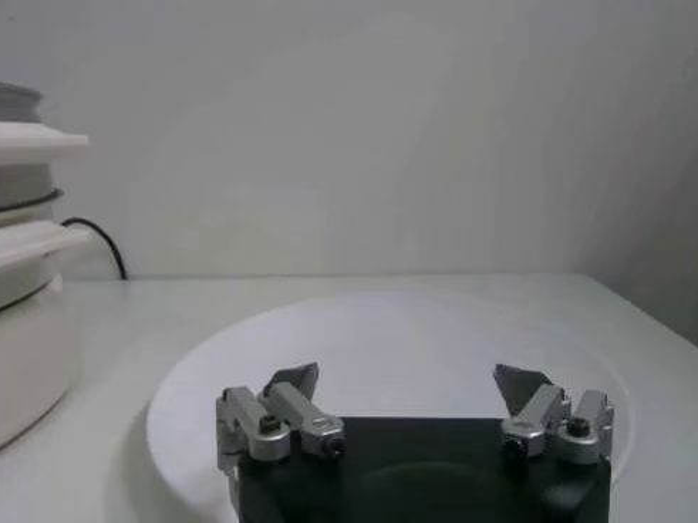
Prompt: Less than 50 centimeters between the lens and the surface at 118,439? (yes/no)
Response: yes

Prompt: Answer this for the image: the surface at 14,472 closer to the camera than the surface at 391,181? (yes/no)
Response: yes

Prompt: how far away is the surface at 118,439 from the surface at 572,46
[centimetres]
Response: 60.8 centimeters

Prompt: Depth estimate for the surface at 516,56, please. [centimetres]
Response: 54.8 centimeters

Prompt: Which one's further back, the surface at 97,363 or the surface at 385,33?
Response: the surface at 385,33

